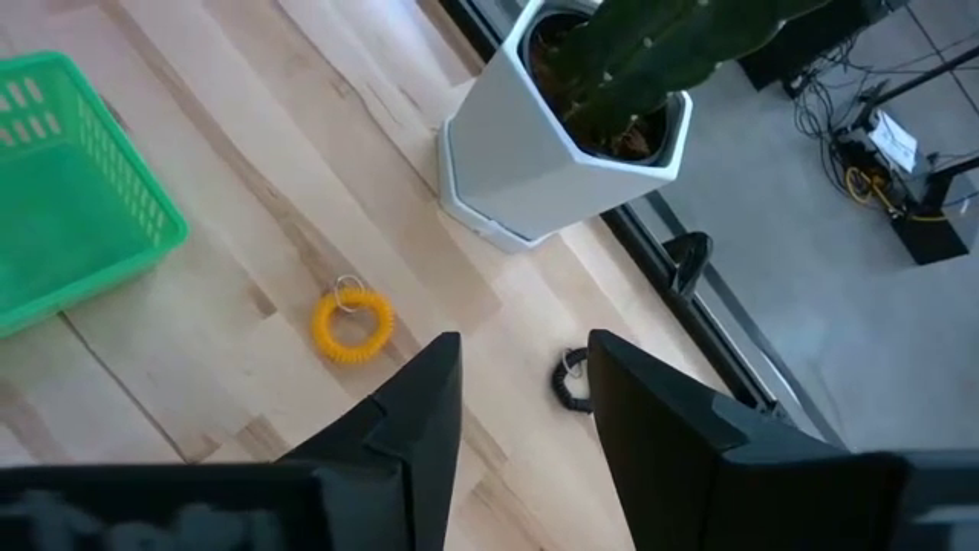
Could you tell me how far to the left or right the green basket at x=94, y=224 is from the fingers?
0.231 metres left

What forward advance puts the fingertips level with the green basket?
0.171 metres

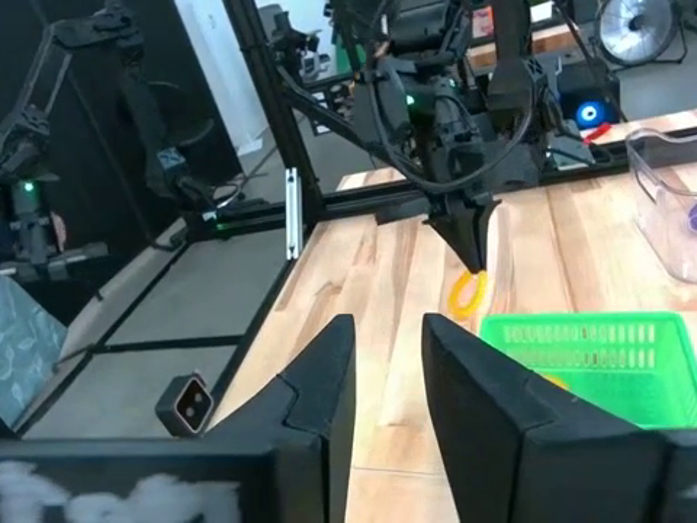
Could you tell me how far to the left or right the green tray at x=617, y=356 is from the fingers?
0.212 metres right

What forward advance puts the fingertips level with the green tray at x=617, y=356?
0.245 metres

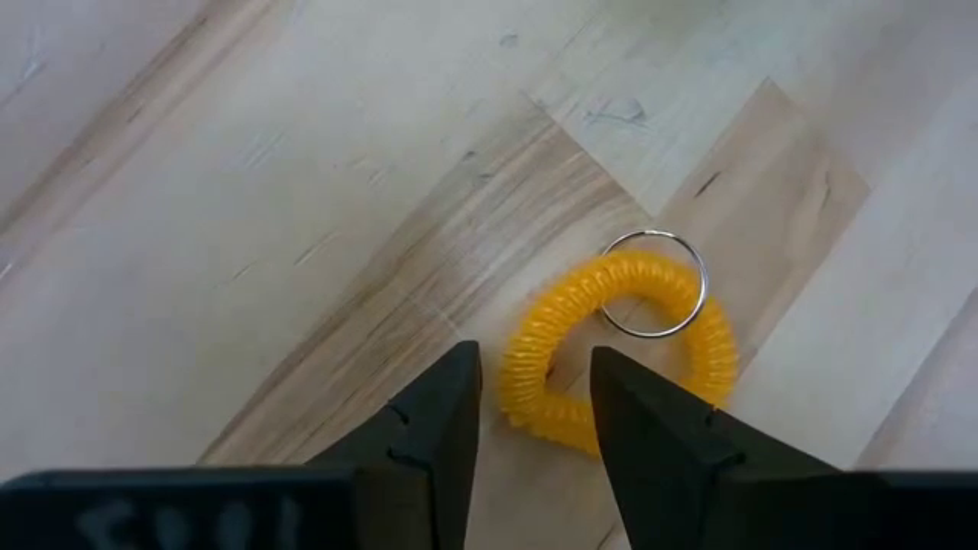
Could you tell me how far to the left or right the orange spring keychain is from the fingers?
0.016 metres right

